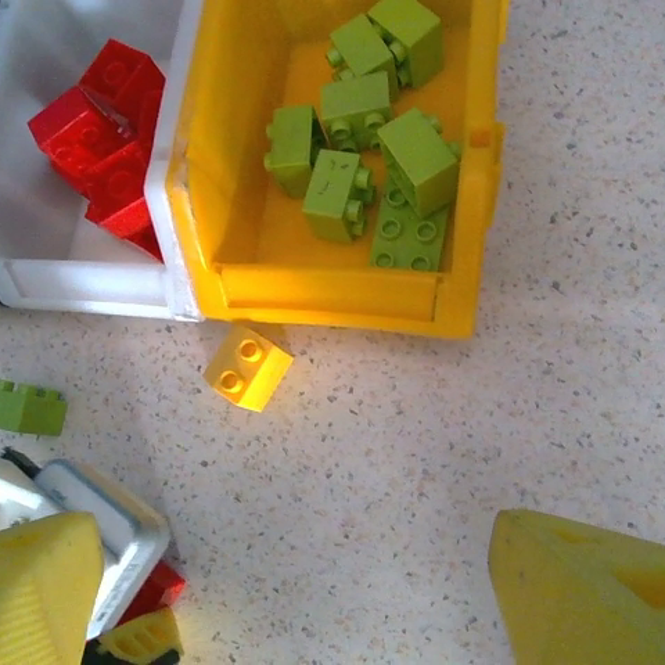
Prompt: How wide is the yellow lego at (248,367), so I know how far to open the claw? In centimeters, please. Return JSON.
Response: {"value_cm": 3.1}

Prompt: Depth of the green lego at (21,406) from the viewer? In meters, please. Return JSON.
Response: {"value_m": 0.270}

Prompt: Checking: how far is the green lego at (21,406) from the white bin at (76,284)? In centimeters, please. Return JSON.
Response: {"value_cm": 6.8}

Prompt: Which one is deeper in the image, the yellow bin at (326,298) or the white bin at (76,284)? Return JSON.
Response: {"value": "white bin"}

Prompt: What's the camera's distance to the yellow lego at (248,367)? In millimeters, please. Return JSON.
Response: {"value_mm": 239}

